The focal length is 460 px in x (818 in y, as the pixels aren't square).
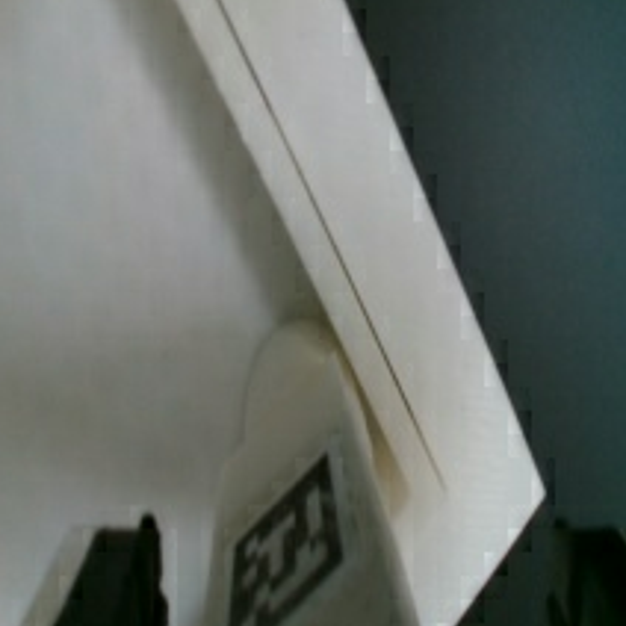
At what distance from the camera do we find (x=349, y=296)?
0.355 ft

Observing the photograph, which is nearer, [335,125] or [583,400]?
[335,125]

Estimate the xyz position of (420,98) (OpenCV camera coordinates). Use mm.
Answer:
(31, -34, 131)

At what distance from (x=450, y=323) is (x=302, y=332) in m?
0.039

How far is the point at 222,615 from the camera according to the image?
77 millimetres

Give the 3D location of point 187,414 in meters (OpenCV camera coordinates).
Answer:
(-0.036, 0.017, 0.136)

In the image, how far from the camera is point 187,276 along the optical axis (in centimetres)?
13.0

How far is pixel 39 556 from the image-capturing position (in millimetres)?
139

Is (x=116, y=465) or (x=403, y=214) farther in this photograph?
(x=116, y=465)

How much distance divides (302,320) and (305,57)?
0.150ft

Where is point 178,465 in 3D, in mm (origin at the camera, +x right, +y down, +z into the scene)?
(-39, 25, 138)

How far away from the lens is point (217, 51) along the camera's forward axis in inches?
3.84

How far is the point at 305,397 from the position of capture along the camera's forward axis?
10.3cm

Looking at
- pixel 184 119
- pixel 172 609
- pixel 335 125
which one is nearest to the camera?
pixel 335 125

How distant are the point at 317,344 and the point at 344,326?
0.014 metres

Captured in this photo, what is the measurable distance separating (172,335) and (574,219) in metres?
0.121

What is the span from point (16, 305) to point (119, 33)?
0.050 m

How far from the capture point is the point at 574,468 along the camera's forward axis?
6.07 inches

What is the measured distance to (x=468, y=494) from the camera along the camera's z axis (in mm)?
119

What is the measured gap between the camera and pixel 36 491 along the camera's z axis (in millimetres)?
135

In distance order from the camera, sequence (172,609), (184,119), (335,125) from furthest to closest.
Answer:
(172,609)
(184,119)
(335,125)

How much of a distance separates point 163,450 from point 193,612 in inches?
1.25

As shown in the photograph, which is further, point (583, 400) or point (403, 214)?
point (583, 400)
